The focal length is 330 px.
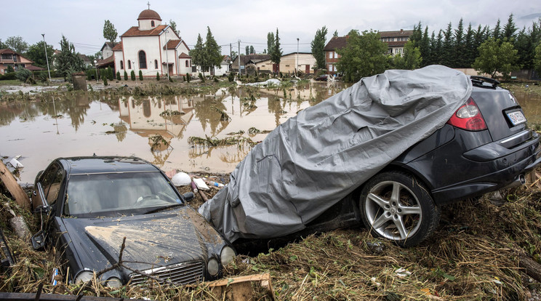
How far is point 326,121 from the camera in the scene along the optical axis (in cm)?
410

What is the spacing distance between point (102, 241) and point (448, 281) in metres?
3.41

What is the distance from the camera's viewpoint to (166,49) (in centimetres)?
5778

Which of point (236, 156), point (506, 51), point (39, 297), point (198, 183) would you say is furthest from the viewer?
point (506, 51)

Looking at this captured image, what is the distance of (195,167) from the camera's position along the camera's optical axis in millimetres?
9188

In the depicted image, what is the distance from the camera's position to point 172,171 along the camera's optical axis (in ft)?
25.9

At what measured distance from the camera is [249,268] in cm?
334

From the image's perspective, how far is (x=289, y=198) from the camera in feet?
12.9

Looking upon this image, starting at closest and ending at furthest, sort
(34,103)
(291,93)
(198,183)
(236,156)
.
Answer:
1. (198,183)
2. (236,156)
3. (34,103)
4. (291,93)

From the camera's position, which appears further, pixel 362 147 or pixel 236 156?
pixel 236 156

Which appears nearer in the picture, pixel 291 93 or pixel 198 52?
pixel 291 93

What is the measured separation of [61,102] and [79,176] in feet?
90.8

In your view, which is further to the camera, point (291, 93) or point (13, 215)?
point (291, 93)

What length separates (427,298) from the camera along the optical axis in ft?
8.49

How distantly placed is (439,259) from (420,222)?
0.39 metres

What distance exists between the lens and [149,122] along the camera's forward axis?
17.0 metres

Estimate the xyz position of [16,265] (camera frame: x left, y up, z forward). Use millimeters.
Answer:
(2005, -903, 2619)

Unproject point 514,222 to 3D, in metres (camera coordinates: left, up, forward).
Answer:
(-2.58, -0.76, 3.52)

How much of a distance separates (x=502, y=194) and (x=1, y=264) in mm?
4910

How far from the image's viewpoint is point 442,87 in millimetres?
3357

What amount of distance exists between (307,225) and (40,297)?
9.36 feet

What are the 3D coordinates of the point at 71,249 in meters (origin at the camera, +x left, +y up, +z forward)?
(2.03, -1.01, 3.39)

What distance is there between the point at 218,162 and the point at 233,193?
17.1ft
